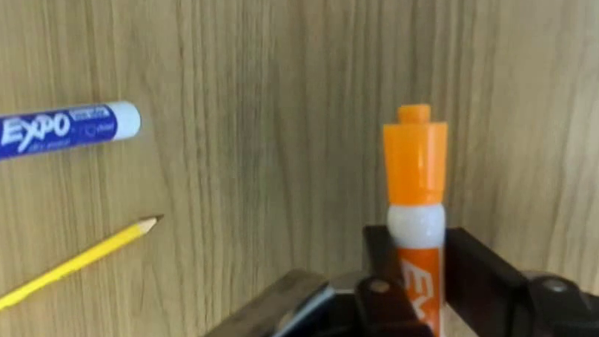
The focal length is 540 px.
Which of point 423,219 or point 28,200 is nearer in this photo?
point 423,219

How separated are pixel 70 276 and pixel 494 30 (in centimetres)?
25.3

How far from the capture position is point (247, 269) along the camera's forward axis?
0.26 metres

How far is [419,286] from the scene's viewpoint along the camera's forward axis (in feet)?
0.50

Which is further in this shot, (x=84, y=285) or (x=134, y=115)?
(x=84, y=285)

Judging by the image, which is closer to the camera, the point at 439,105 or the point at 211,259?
the point at 439,105

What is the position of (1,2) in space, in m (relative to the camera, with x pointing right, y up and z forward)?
(-0.150, 0.083, 0.293)

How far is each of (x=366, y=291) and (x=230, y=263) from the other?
0.497 ft

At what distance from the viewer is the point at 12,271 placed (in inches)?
12.85

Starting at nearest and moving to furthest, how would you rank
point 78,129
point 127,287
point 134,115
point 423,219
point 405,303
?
point 405,303 → point 423,219 → point 78,129 → point 134,115 → point 127,287

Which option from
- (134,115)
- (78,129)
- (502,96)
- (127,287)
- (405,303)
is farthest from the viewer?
(127,287)

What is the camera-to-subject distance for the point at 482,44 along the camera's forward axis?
0.669ft

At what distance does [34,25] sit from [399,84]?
0.19m

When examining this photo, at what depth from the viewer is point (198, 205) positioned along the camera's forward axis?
26.7 centimetres

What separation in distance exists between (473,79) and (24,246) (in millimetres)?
261

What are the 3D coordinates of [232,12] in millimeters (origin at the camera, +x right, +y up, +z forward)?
(-29, 67, 242)

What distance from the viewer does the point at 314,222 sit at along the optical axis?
0.800 feet

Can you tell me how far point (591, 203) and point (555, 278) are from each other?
9.2 centimetres

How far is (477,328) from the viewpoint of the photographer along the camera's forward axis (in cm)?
13.5

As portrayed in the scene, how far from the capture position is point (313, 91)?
0.23 m

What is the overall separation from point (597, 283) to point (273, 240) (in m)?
0.14

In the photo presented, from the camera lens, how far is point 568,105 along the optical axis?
19.5cm

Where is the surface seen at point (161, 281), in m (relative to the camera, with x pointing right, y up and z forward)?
(-0.072, -0.059, 0.284)
